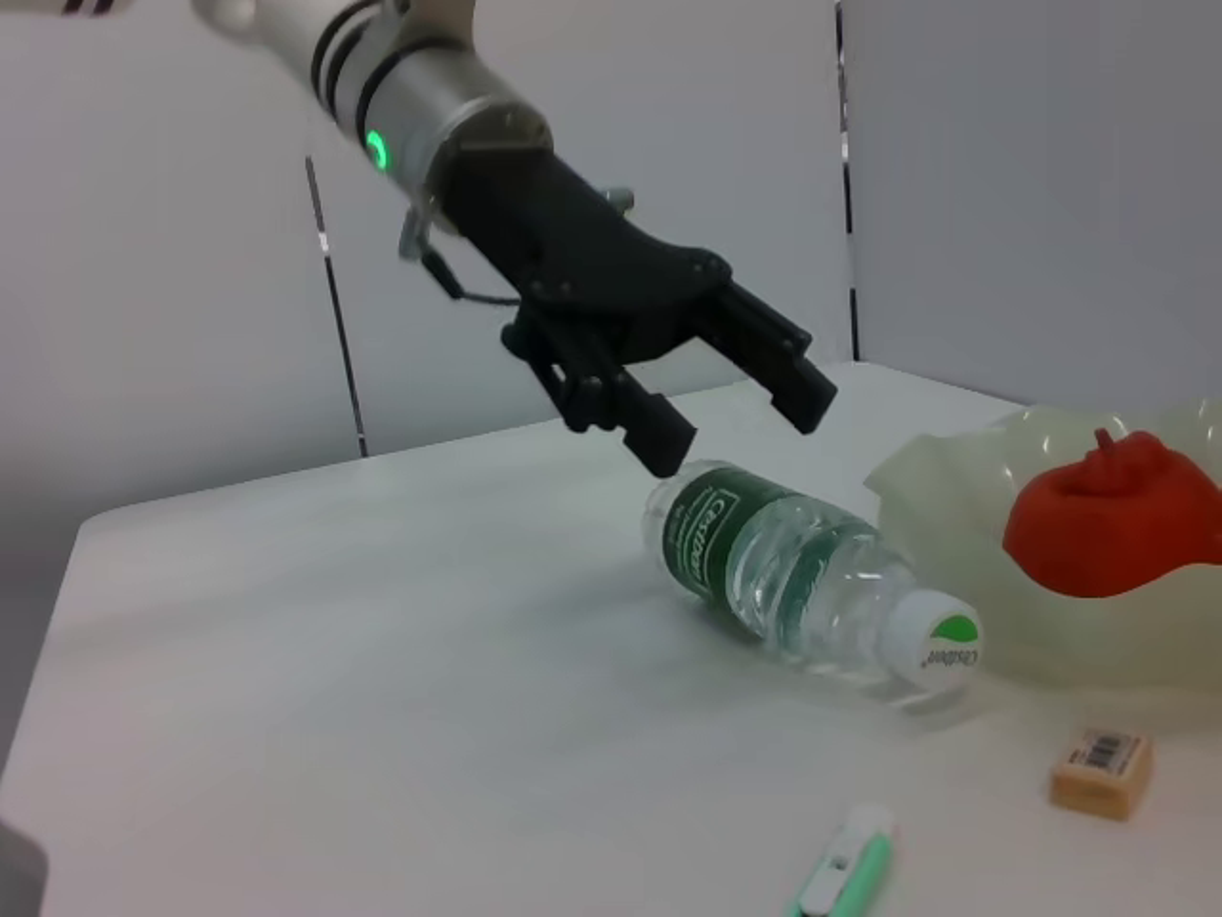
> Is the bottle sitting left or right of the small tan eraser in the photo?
left
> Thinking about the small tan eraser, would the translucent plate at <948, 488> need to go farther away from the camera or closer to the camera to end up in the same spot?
closer
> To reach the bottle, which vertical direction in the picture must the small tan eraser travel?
up
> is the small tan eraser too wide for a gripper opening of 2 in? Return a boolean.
False
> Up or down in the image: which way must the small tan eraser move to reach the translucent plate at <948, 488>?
up
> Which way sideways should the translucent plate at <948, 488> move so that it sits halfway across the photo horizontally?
left
